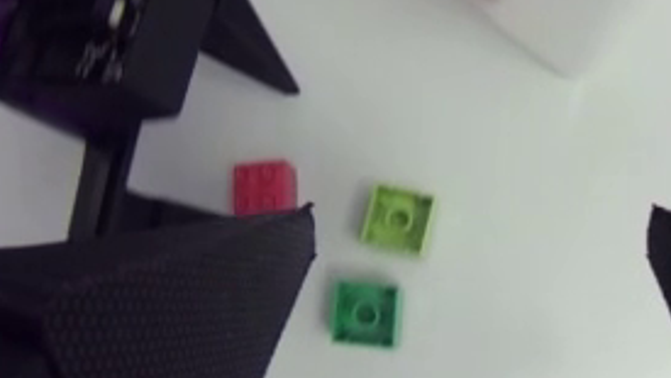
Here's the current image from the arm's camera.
(1) When you look at this photo, can you tell me which of the two, pixel <135, 101> or pixel <206, 137>, is positioned farther away from the camera that took it?
Solution: Pixel <206, 137>
(2) Tell me if pixel <528, 84> is beyond 5 inches from the camera.
Solution: Yes
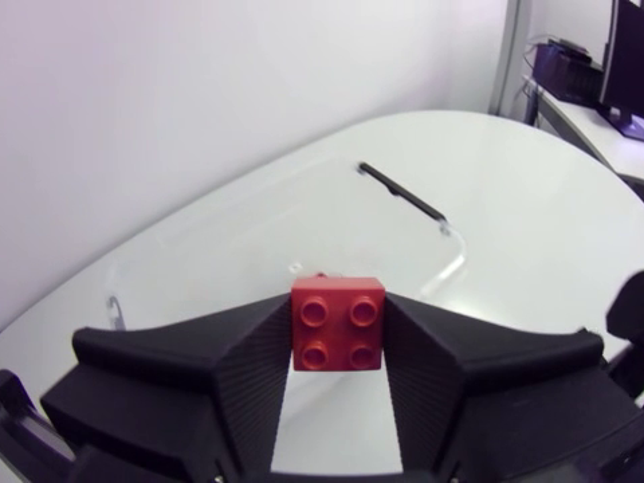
(3) When you look at this photo, can you tell me which of the two, the red brick at <338, 322> or pixel <203, 163>, is positioned farther away from the camera that took it?
Solution: Pixel <203, 163>
(4) Tell me if pixel <171, 71> is beyond 6.8 inches from the camera.
Solution: Yes
